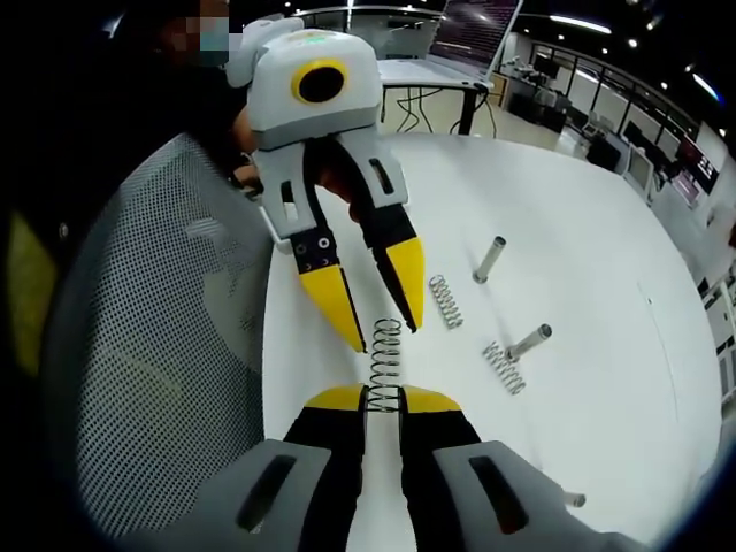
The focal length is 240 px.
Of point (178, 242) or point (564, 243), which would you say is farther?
point (564, 243)

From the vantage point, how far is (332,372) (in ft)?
0.621

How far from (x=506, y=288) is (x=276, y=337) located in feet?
0.778

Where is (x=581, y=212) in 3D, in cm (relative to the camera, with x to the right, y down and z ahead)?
(39.3, -13.3, 33.5)

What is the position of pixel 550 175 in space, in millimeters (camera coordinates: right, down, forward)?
(381, -234, 402)

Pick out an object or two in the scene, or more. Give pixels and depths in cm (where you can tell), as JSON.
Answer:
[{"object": "counter", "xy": [598, 230]}, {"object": "loose spring", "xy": [503, 368], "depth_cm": 18.2}, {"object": "held spring", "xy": [388, 360], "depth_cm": 19.5}]

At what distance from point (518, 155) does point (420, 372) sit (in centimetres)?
52.5

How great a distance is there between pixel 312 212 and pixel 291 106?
0.060 meters

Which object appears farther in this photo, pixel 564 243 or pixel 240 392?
pixel 564 243

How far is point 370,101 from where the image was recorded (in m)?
0.112

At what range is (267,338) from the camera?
204 mm

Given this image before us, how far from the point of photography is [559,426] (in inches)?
5.89

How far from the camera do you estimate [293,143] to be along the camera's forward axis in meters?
0.124

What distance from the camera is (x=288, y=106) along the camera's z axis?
3.69 inches

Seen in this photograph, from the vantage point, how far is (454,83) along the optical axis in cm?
31.4

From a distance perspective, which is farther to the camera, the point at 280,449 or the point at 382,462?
the point at 382,462

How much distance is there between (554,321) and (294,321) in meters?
0.270

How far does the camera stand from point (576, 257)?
267mm
